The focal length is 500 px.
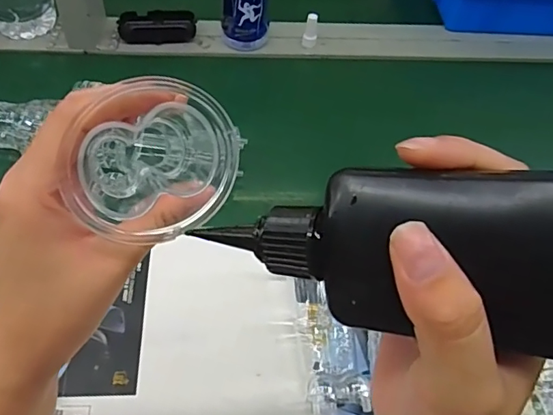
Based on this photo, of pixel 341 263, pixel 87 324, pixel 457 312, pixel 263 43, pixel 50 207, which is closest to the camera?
pixel 457 312

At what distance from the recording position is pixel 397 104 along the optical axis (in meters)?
0.787

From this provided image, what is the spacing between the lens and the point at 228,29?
2.260 feet

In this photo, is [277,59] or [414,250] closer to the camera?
[414,250]

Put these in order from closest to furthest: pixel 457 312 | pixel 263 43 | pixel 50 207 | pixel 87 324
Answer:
pixel 457 312
pixel 50 207
pixel 87 324
pixel 263 43

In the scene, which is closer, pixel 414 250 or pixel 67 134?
pixel 414 250

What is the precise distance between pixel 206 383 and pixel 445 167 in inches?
13.50

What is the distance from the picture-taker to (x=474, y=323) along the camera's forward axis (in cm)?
14.8

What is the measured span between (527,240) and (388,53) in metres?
0.657

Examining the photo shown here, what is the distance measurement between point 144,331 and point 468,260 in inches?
14.21

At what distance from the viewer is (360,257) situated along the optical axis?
0.551 feet

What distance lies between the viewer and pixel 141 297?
0.472 metres

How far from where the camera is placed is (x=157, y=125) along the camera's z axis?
207 mm

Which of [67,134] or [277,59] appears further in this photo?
[277,59]

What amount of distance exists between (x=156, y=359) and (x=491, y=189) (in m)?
0.364

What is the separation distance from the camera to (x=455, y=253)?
0.512 ft

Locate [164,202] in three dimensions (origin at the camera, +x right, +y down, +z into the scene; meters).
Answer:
(-0.050, -0.002, 0.222)

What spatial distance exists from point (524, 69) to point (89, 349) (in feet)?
2.316

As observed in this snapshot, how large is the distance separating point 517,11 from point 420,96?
193 mm

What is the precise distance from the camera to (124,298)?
1.547 ft

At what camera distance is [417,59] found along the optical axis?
2.474ft

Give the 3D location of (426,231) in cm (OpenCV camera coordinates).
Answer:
(4.4, 0.7, 15.3)

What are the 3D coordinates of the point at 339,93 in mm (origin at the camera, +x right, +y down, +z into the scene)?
(96, -176, 767)
